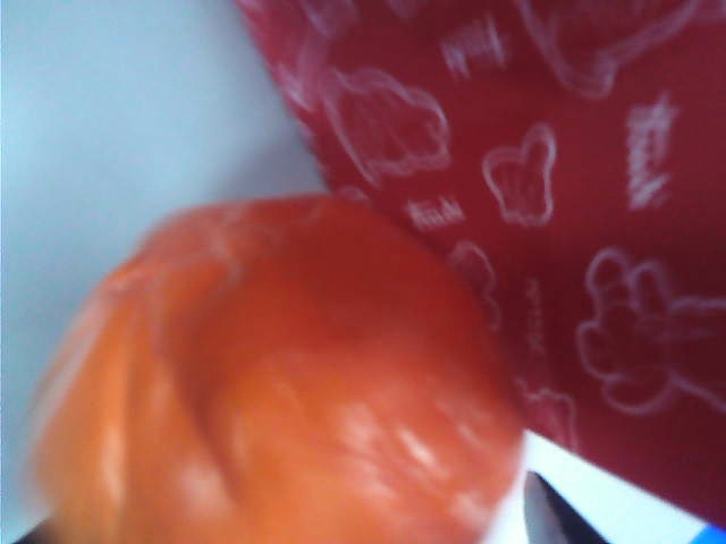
From the viewpoint of this shot, is the spot at pixel [676, 519] under 110mm away? Answer: No
Can you measure the spot at pixel [135, 75] to the spot at pixel [5, 83]? Answer: ~26mm
The spot at pixel [76, 19] — depth? Answer: That's 115mm.
If I'm looking through this camera, how far away is the spot at pixel [69, 20]? Answer: About 115mm from the camera.
